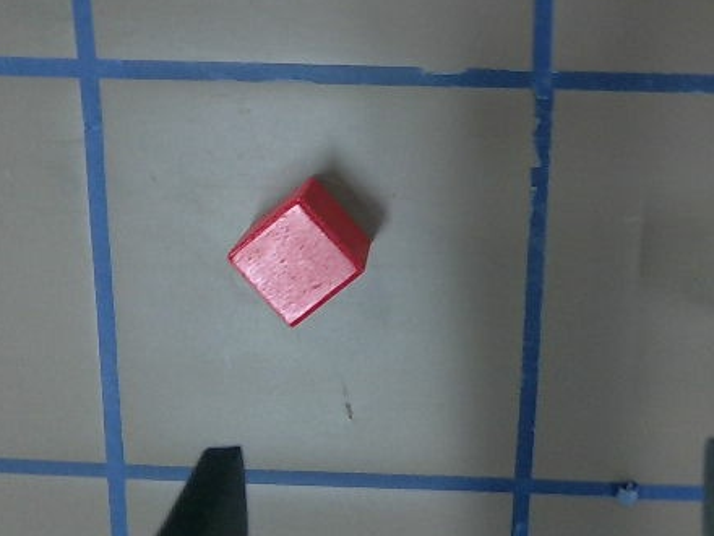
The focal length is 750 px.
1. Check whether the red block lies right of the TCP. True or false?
False.
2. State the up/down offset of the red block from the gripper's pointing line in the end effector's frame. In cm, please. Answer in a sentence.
The vertical component of the red block's offset from the gripper axis, in the wrist image, is 0.4 cm up.
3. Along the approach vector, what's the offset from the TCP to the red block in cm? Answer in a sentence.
Counting only the direction the gripper points, the red block is ahead of the jaw tips by 20.6 cm.
